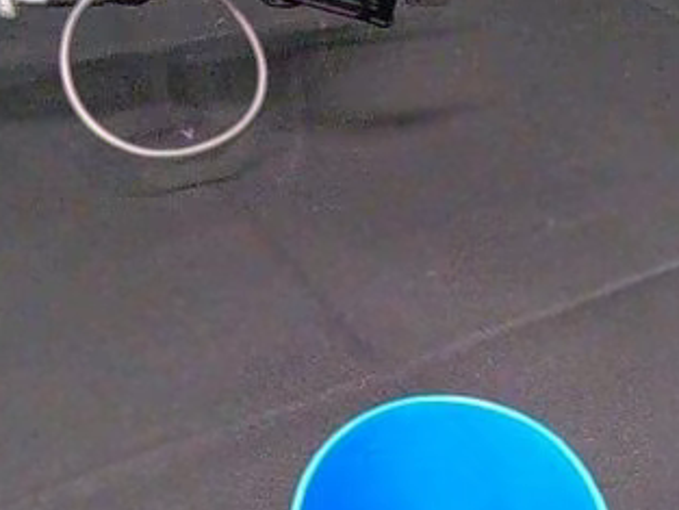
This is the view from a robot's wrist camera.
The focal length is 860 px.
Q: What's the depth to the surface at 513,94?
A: In this image, the depth of the surface at 513,94 is roughly 44.8 centimeters.
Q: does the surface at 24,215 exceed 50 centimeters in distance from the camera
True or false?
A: false
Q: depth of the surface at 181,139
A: The z-distance from the camera to the surface at 181,139 is 41.5 centimeters.
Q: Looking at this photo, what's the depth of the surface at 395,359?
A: The distance between the lens and the surface at 395,359 is 29.8 centimeters.
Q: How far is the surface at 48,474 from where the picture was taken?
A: From the viewpoint of this photo, the surface at 48,474 is 26.2 centimeters away.
